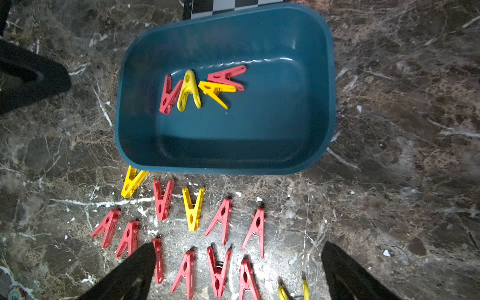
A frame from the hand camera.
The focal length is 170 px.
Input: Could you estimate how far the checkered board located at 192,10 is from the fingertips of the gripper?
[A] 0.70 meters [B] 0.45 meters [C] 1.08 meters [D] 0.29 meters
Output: D
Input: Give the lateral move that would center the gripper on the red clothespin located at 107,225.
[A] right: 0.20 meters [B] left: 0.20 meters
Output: B
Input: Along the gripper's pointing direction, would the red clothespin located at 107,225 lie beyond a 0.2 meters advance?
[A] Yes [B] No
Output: B
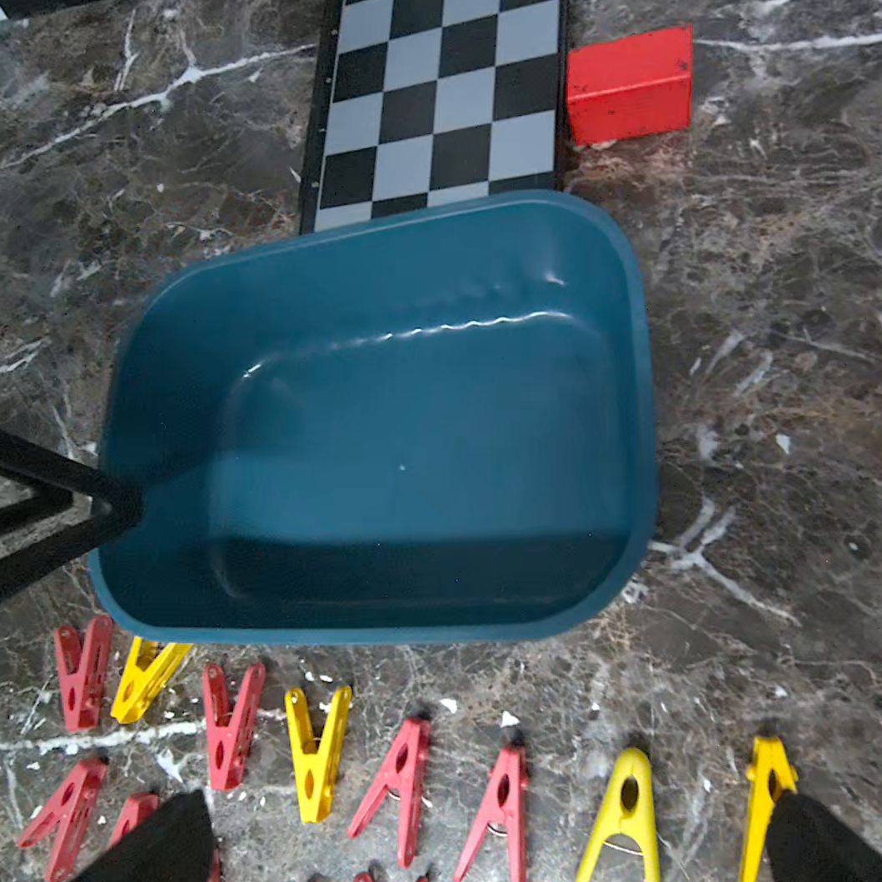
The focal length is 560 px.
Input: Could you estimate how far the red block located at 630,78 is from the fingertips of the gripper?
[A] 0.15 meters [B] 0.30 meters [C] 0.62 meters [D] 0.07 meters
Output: B
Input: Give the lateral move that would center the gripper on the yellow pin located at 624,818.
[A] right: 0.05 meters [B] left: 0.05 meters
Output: A
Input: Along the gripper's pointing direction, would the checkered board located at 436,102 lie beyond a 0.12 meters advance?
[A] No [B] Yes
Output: B
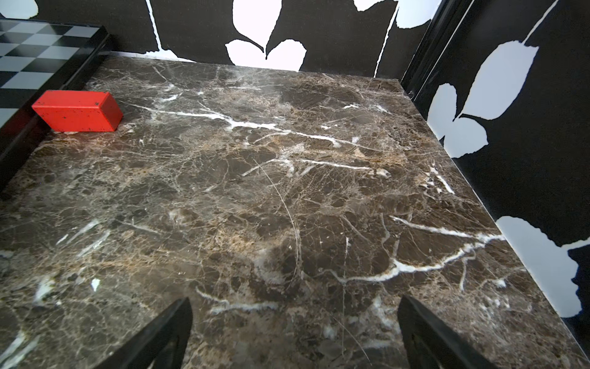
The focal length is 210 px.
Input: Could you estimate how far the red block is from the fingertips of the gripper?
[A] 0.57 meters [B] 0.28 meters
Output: B
